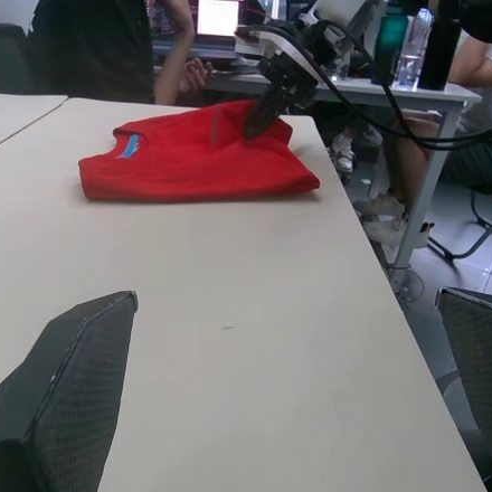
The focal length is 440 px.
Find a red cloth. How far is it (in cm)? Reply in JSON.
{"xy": [191, 155], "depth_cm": 47.4}
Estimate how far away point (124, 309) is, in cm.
9.1
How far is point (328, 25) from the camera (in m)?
0.440
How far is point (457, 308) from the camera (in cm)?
9.4
